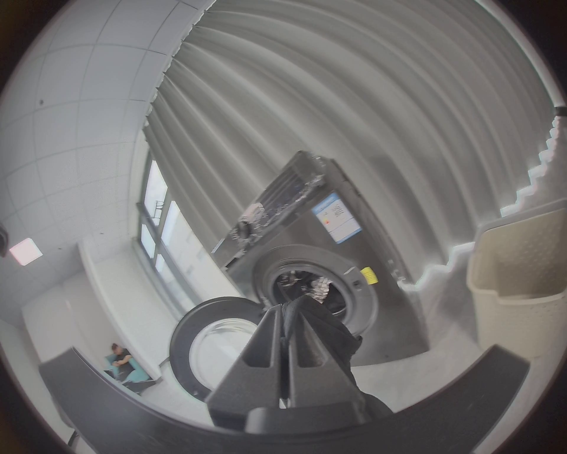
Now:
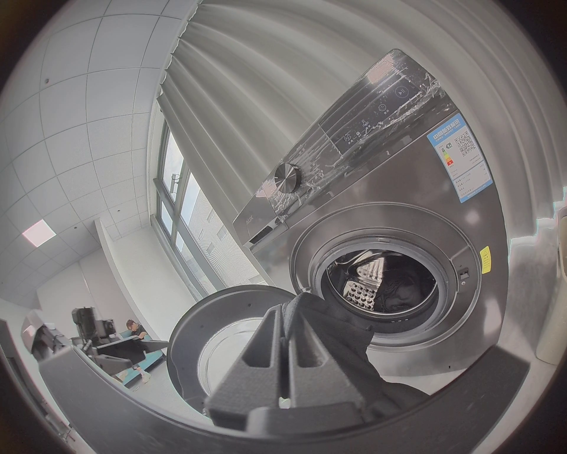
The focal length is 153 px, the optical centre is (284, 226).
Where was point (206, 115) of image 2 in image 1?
[188, 153]
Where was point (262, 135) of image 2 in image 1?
[235, 177]
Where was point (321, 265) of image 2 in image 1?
[270, 282]
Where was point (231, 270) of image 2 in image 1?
[209, 289]
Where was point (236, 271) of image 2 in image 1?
[214, 289]
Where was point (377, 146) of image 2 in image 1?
[287, 215]
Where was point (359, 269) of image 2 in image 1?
[313, 283]
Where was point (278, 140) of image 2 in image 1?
[247, 182]
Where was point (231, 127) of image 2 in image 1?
[209, 168]
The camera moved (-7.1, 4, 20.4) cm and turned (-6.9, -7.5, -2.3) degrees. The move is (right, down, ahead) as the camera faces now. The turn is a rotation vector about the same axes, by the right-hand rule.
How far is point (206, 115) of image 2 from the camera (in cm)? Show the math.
Same point in image 1: (188, 153)
Lens distortion: too large to triangulate
Depth by eye: about 87.8 cm
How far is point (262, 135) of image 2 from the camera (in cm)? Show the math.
Same point in image 1: (235, 177)
Lens distortion: too large to triangulate
Depth by eye: about 76.5 cm
